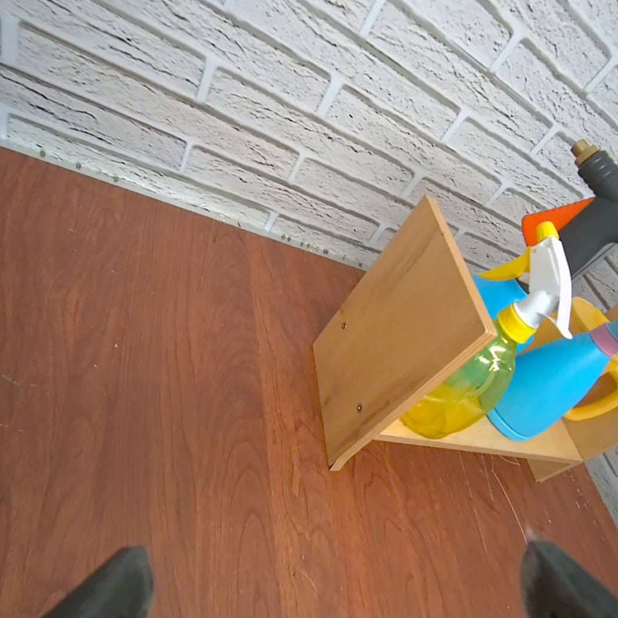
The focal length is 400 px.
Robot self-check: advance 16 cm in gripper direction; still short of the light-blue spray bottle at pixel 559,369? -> yes
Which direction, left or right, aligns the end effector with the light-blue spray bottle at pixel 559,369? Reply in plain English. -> Relative to my fingers, the light-blue spray bottle at pixel 559,369 is on my right.
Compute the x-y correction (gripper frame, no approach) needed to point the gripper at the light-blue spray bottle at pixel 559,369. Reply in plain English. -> The in-plane displacement from the gripper axis to the light-blue spray bottle at pixel 559,369 amounts to 23.0 cm right and 13.3 cm down.
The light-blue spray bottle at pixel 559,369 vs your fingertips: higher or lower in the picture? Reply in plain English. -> In the picture, the light-blue spray bottle at pixel 559,369 appears higher than the fingertips.
